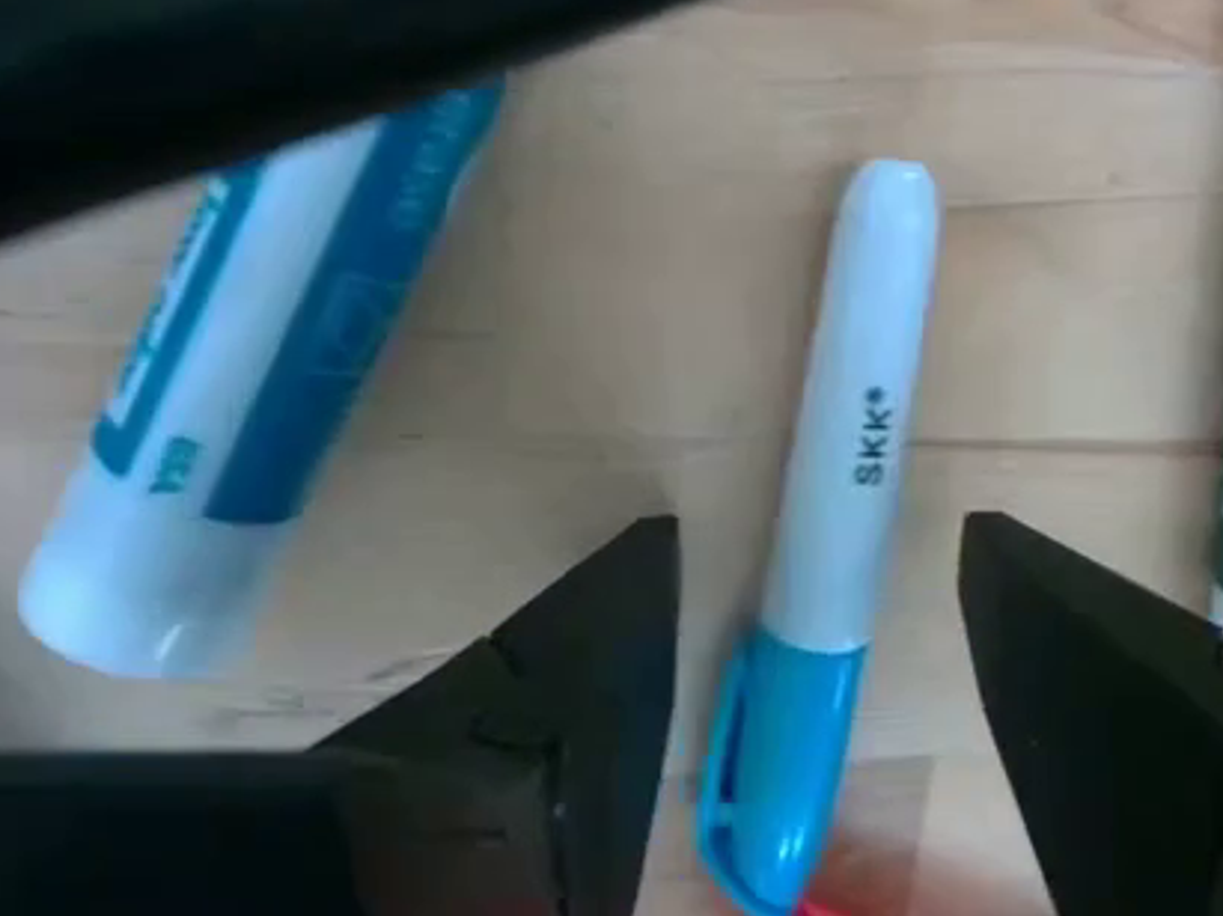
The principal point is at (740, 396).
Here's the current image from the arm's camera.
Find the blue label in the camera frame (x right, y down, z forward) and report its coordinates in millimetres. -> (-30, -3, 72)
